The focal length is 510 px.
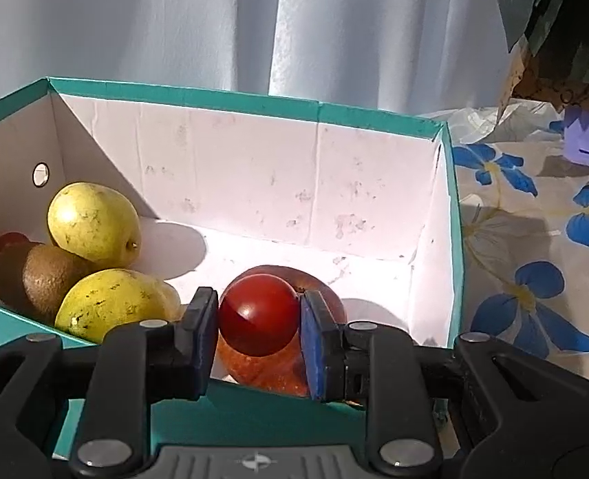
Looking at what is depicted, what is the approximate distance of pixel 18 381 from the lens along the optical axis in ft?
0.230

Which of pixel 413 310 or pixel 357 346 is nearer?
pixel 357 346

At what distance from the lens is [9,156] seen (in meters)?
0.317

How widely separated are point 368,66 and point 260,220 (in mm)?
221

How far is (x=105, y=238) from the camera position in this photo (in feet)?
0.967

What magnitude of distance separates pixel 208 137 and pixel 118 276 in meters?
0.129

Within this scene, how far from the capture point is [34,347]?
81 mm

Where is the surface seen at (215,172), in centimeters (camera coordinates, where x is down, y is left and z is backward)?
(-4.6, 5.4, -34.8)

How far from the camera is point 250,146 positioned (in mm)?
330

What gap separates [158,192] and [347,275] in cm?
15.0

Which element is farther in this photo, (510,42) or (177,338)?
(510,42)

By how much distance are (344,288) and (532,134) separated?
0.351 metres

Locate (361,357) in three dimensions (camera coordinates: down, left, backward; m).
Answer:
(0.023, -0.013, -0.097)

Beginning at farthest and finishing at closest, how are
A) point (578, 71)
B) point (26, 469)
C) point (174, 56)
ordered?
point (174, 56) > point (578, 71) > point (26, 469)

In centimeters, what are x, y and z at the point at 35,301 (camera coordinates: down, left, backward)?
(3.9, 14.7, -26.7)

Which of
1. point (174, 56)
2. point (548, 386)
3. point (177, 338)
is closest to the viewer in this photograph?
point (548, 386)

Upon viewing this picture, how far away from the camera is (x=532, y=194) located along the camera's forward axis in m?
0.435

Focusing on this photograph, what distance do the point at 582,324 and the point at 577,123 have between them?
164 mm

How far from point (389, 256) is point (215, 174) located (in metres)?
0.133

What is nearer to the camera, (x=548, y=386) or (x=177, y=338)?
(x=548, y=386)

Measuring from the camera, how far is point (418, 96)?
51.8 centimetres

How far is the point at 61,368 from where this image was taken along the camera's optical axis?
83 mm

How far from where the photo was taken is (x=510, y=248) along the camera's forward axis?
36.4 centimetres
